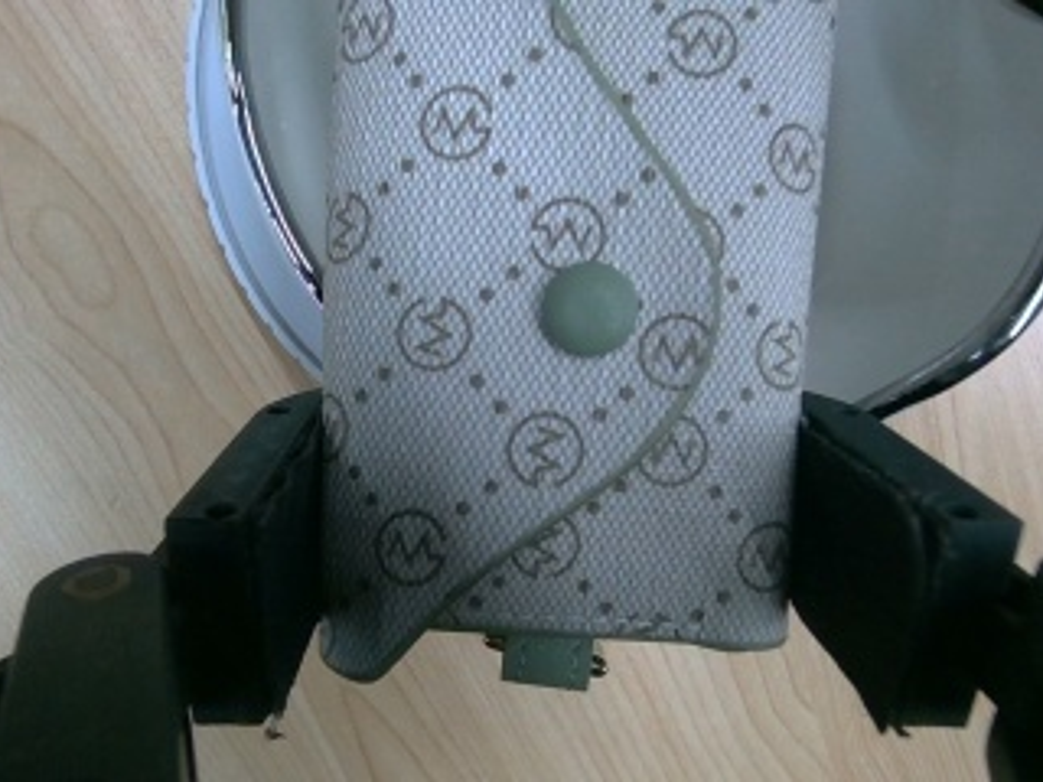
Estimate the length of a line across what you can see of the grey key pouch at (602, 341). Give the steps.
True size ≈ 5.5 cm
Edges: (323, 338), (802, 344)
Apparent size = √((802 − 323)² + (344 − 338)²) = 479 px
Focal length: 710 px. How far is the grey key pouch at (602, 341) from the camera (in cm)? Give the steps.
Distance from the camera = focal length × true size / apparent size = 710 × 5.5 / 479 = 8.2 cm
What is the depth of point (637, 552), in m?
0.083
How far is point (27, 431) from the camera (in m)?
0.168
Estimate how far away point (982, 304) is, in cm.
10.8
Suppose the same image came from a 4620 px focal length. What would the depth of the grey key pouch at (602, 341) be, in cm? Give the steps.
Distance from the camera = focal length × true size / apparent size = 4620 × 5.5 / 479 = 53.0 cm
